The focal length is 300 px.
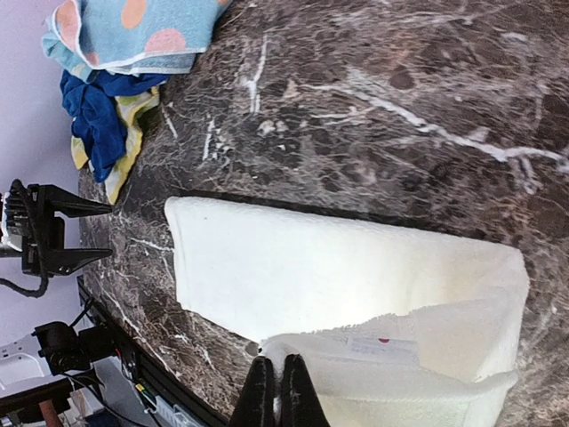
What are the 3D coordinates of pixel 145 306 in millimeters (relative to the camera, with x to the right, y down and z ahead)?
(-186, 131, 393)

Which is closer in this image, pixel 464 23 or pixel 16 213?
pixel 464 23

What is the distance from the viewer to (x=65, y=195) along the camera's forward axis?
0.936 ft

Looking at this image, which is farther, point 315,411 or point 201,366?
point 201,366

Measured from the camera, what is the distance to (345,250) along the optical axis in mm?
199

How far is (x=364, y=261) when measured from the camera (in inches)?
7.53

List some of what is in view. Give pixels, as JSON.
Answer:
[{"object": "label", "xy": [378, 340]}]

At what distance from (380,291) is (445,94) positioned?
0.130m

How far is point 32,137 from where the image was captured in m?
0.466

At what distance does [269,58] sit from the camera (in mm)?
227

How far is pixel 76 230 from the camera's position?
1.880 feet

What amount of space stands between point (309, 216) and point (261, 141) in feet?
0.241

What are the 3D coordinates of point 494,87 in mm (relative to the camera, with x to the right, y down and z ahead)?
(127, -73, 135)

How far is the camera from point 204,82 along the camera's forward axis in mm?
275

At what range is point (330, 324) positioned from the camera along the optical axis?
8.33 inches

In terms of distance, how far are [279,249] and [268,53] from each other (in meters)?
0.159

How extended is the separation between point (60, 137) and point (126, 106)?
1.098ft

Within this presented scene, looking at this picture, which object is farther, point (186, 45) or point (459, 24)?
point (186, 45)
